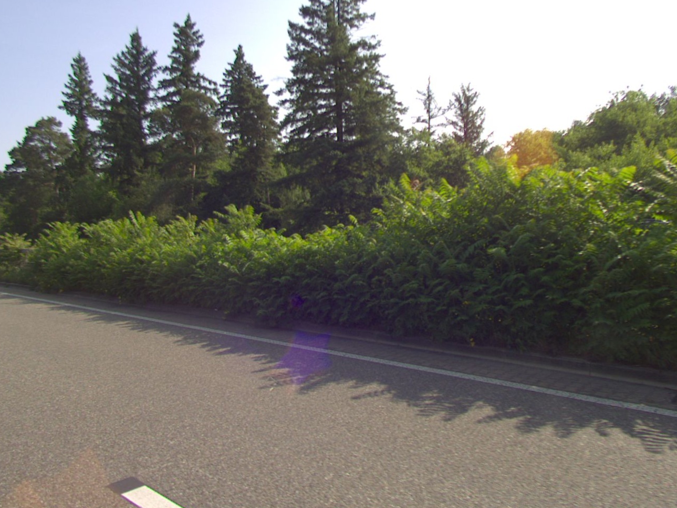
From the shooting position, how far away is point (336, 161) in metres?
41.5

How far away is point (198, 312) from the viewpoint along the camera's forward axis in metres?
11.0

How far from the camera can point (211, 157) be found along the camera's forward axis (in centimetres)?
5862

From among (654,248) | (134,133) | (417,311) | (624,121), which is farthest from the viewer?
(134,133)

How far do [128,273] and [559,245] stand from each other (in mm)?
10523

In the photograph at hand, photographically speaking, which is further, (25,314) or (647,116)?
(647,116)

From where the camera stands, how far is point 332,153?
1608 inches

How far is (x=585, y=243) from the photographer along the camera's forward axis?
6227 millimetres

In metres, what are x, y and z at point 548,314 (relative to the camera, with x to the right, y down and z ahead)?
(2.56, 0.72, 6.35)

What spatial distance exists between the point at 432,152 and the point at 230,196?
23.4 m

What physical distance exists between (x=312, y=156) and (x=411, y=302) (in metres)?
36.4

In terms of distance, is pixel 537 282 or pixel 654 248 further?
pixel 537 282

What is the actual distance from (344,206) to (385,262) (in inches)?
1422

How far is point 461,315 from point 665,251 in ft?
8.04

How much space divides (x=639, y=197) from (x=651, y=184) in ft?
0.68

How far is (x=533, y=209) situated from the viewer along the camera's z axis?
23.3ft

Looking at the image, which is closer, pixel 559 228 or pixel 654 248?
pixel 654 248

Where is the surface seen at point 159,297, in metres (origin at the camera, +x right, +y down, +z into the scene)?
(-3.96, 0.93, 11.76)

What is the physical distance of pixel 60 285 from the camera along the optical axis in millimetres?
15836

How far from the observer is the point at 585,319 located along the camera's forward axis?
6161 millimetres

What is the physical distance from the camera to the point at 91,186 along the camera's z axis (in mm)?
74906

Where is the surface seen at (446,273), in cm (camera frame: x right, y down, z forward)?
(151, 26, 729)

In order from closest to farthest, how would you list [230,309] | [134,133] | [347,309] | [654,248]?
[654,248] < [347,309] < [230,309] < [134,133]
